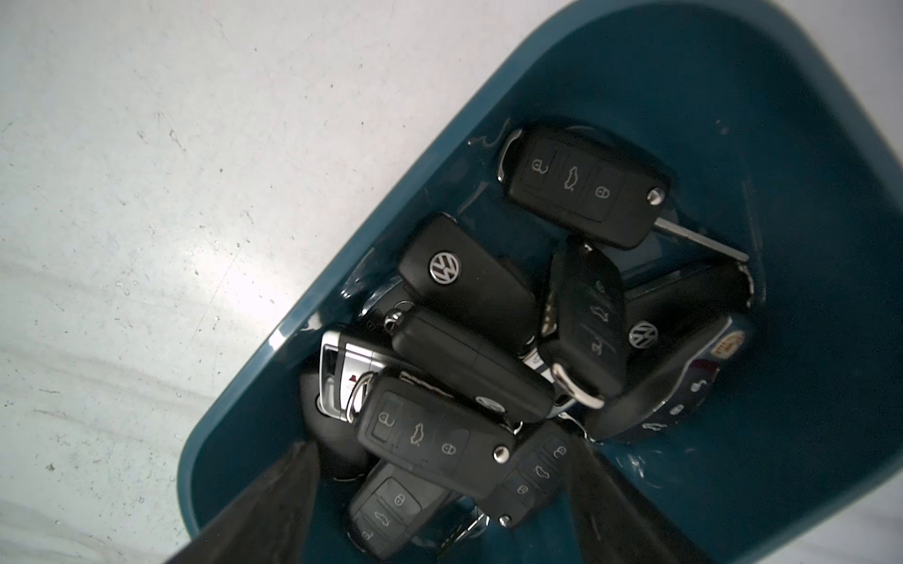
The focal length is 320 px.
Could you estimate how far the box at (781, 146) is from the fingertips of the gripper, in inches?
roughly 5.3 inches
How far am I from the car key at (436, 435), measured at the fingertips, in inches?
roughly 1.0 inches
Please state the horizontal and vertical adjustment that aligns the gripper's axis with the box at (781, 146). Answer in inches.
right: 4.0 inches, up: 3.1 inches
